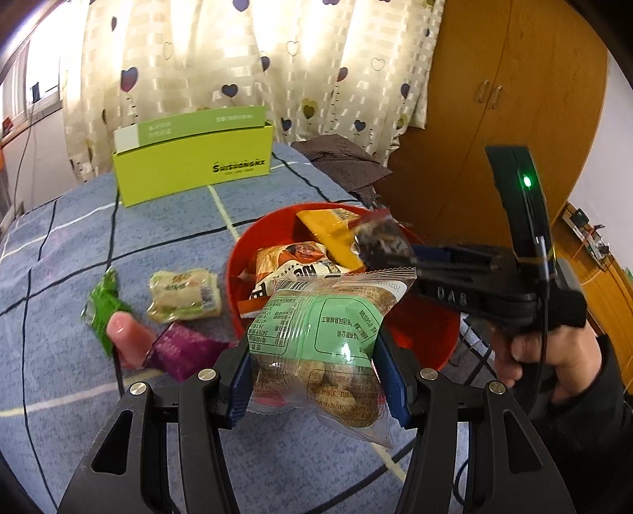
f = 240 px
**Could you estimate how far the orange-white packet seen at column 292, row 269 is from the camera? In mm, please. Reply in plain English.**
The orange-white packet seen at column 292, row 269 has a depth from the camera of 163 millimetres.

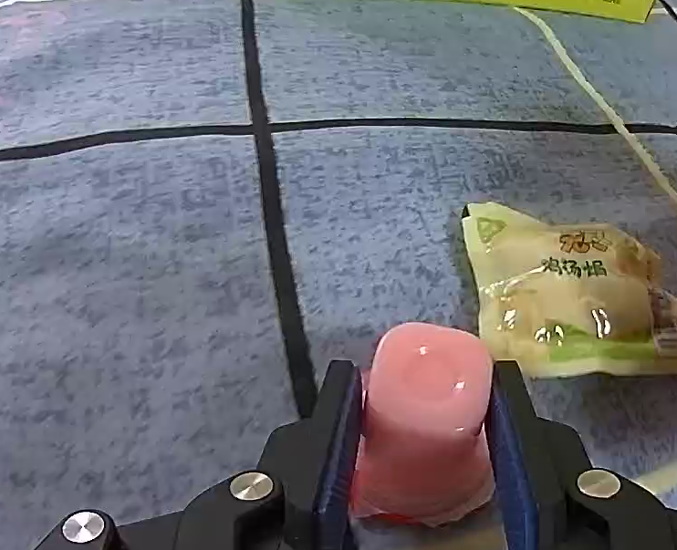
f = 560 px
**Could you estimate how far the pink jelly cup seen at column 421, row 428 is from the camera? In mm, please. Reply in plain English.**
The pink jelly cup seen at column 421, row 428 has a depth from the camera of 105 millimetres.

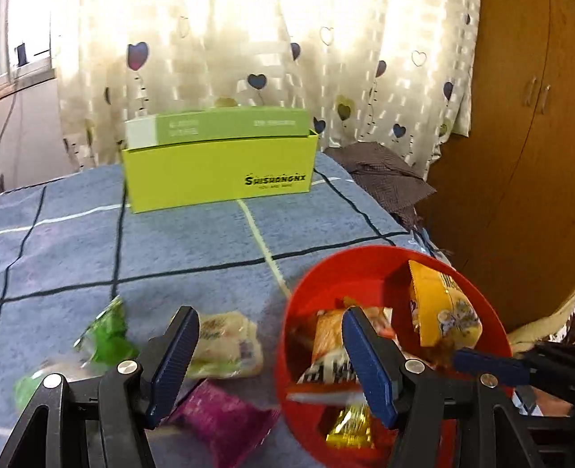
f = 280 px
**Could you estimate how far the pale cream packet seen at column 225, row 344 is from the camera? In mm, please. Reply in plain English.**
The pale cream packet seen at column 225, row 344 has a depth from the camera of 198 millimetres.

